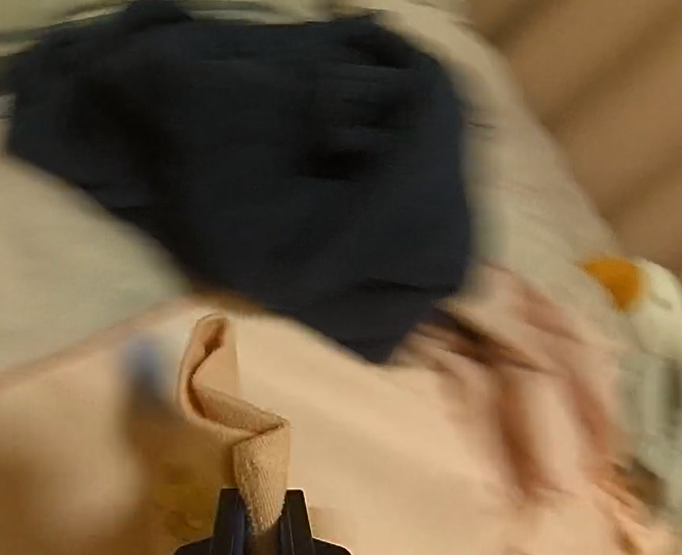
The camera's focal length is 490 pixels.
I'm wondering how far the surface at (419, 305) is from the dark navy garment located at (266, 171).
about 110 mm
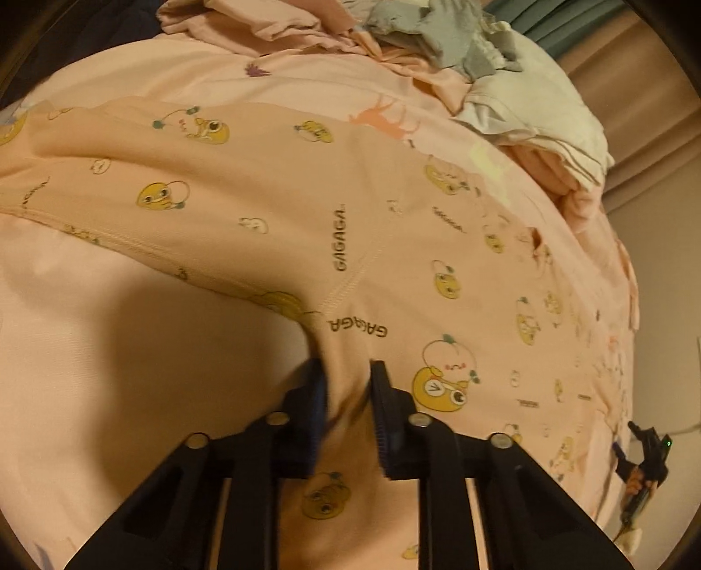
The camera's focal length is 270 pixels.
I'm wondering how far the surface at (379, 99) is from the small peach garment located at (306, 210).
about 145 mm
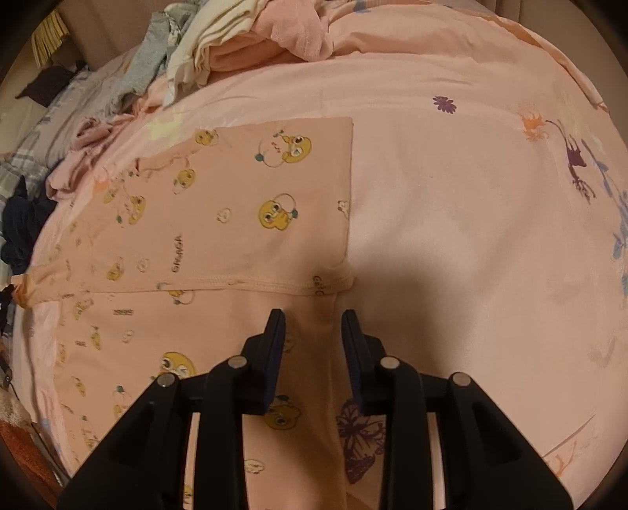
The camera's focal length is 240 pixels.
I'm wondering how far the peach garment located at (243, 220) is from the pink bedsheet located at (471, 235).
about 156 mm
